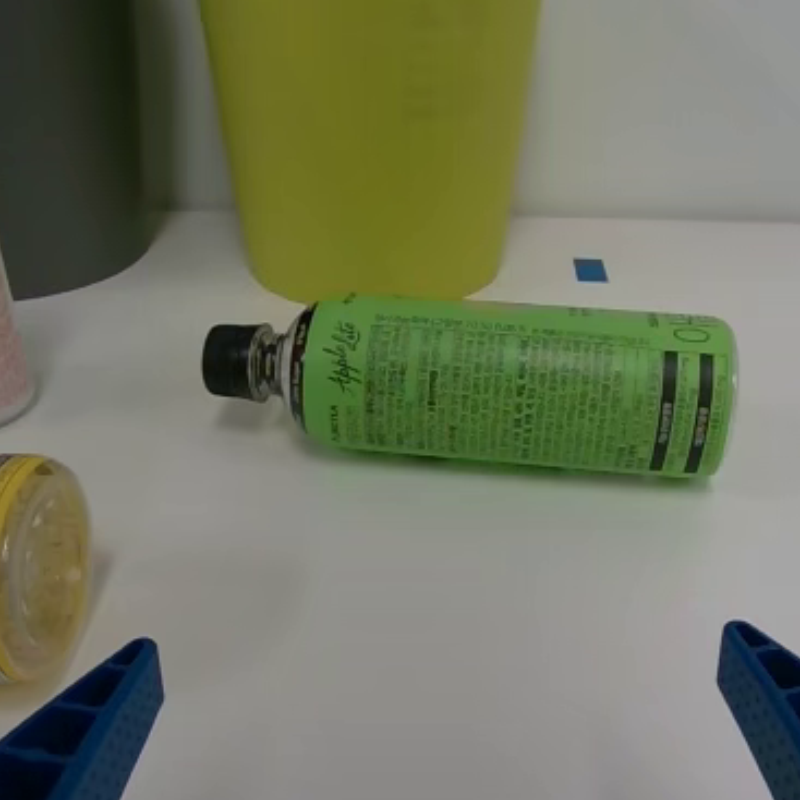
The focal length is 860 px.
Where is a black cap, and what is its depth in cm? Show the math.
Position in the image: (225, 365)
Edges: (235, 325), (235, 397)
Size in the image = 397 - 325 = 72 px
True size ≈ 2.9 cm
Distance from the camera = focal length × true size / size in the image = 860 × 2.9 / 72 = 34.6 cm
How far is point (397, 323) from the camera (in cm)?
32.2
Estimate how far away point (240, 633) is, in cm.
26.9
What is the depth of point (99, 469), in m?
0.34
